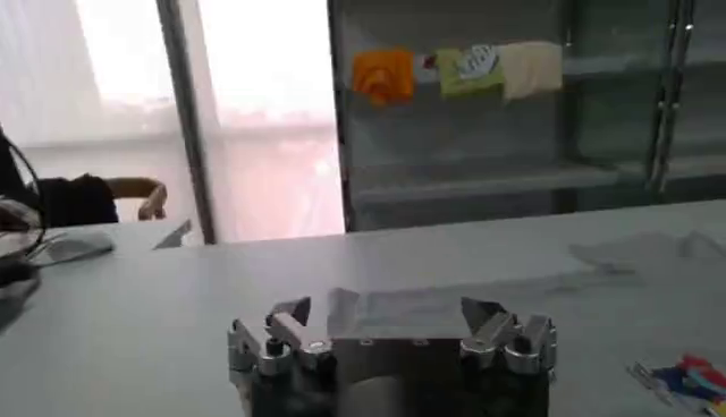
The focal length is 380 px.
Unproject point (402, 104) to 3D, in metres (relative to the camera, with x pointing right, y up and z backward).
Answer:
(0.152, 0.434, -1.496)

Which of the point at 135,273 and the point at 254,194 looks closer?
the point at 135,273

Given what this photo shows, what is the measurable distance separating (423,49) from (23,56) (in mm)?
1709

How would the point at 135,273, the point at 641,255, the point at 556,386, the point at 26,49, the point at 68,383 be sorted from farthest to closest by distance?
the point at 26,49 → the point at 135,273 → the point at 641,255 → the point at 68,383 → the point at 556,386

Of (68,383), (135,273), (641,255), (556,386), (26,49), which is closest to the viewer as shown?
(556,386)

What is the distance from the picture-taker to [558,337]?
36.1 cm

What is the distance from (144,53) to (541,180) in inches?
67.26

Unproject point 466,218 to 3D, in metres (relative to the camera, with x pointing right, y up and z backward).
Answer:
(0.439, -0.021, -1.603)

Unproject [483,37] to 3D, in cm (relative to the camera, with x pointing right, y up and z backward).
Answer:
(47.5, 69.7, -148.0)

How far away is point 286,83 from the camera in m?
1.659

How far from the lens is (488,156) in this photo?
158.3cm

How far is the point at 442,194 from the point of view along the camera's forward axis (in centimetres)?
121.0

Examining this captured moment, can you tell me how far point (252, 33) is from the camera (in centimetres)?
160.8

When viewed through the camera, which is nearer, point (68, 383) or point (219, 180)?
point (68, 383)

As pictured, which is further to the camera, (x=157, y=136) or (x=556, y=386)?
(x=157, y=136)

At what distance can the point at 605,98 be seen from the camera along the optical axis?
1300mm

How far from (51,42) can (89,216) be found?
0.793 metres

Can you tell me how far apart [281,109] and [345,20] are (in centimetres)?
47.9

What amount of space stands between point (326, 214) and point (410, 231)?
46.92 inches

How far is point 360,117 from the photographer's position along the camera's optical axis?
1503mm

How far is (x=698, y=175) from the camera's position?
4.142 feet

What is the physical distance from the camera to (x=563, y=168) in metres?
1.347

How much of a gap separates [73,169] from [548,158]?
2136 mm
